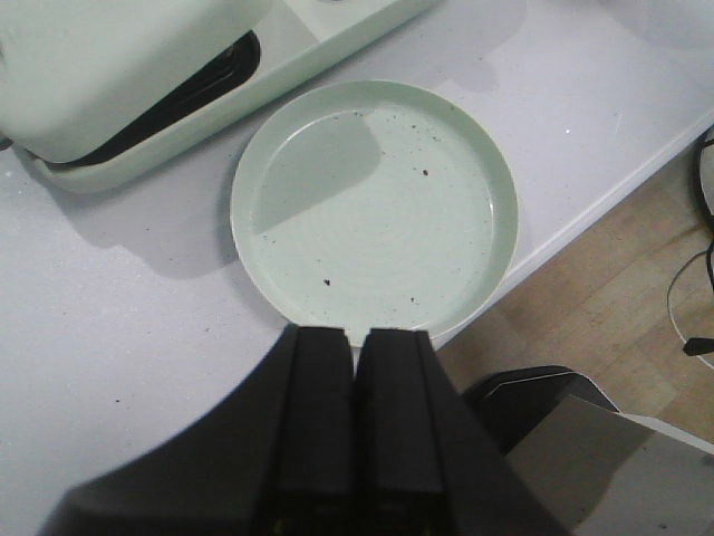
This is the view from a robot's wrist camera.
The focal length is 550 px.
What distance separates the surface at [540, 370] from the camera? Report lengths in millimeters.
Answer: 1095 mm or so.
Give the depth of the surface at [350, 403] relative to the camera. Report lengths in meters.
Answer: It's 0.091 m away.
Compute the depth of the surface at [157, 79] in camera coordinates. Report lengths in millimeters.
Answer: It's 279 mm away.
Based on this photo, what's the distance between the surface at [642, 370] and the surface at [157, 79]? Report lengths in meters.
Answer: Roughly 1.168 m.
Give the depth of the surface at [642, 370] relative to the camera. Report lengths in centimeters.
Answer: It's roughly 115.2 cm from the lens.
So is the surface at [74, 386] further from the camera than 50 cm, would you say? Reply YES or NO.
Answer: NO
